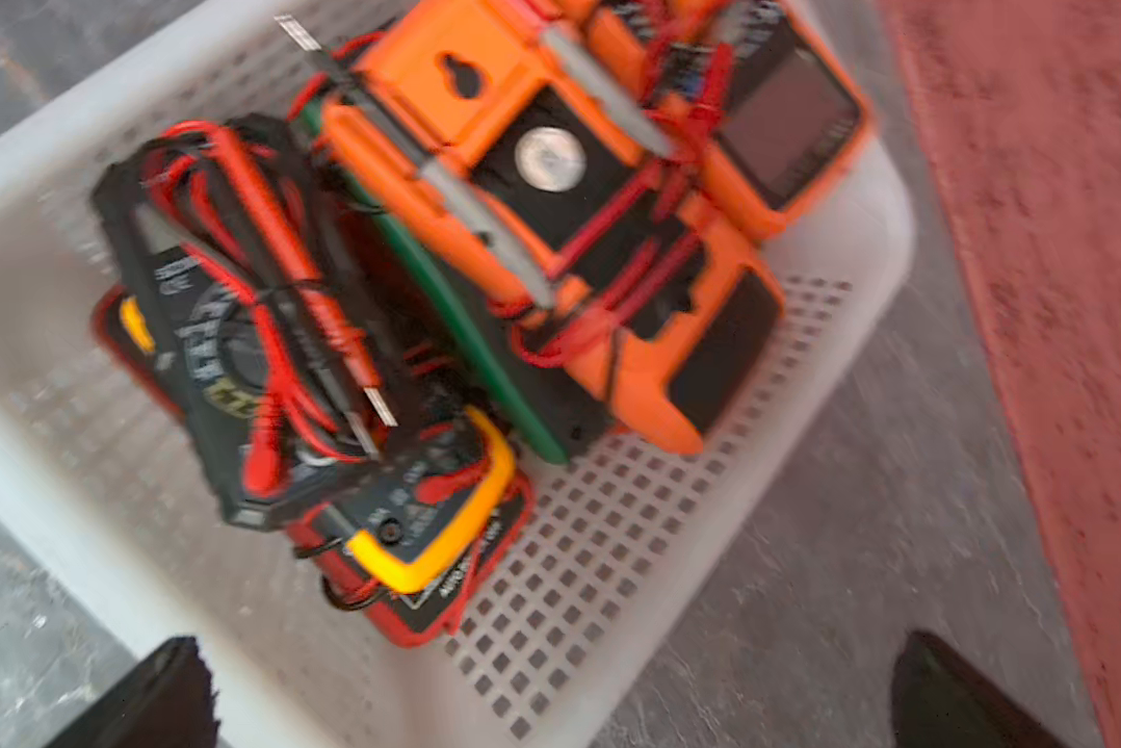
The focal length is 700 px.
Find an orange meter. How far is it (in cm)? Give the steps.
Position in the image: (507, 130)
Edges: (378, 41), (734, 393)
Span in the image = sqrt((734 - 378)**2 + (393 - 41)**2) = 501 px
Real span ~ 16.4 cm
Depth = focal length * real span / span in the image = 700 * 16.4 / 501 = 22.9 cm
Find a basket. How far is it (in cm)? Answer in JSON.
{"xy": [424, 746], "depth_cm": 27.2}
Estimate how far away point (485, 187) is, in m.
0.228
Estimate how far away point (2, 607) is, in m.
0.270
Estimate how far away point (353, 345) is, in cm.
20.7
